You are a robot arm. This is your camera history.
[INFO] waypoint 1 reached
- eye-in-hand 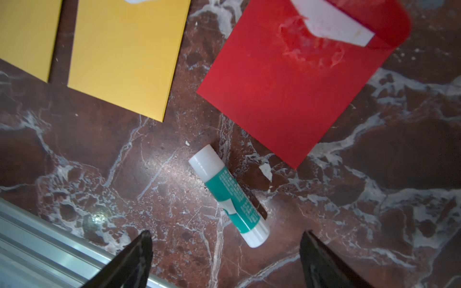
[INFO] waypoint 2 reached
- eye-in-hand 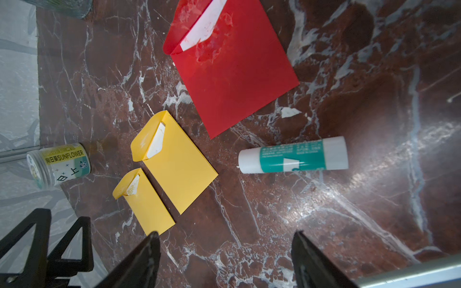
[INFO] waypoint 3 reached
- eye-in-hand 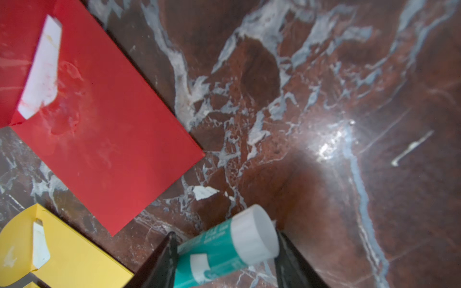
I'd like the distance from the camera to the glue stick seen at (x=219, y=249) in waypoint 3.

75mm.

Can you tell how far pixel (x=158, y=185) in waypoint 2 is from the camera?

279mm.

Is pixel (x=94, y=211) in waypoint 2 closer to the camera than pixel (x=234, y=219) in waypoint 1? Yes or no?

No.

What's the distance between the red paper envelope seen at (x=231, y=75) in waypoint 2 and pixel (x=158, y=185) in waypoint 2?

213mm.

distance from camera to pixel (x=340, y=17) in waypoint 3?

63mm.

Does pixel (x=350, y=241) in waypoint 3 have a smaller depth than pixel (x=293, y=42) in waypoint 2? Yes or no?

Yes.

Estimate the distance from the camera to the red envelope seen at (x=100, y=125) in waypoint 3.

102mm.

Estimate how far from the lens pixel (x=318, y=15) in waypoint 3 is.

64mm.

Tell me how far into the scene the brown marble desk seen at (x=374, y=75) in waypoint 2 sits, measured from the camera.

116mm.

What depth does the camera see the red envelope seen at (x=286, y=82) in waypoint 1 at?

133mm.

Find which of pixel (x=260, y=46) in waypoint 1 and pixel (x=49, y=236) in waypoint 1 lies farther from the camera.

Pixel (x=49, y=236) in waypoint 1.

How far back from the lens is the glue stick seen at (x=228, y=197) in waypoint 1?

133mm.

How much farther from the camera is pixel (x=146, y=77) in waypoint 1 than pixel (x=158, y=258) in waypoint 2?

63mm.

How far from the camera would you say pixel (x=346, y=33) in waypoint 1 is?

121mm.

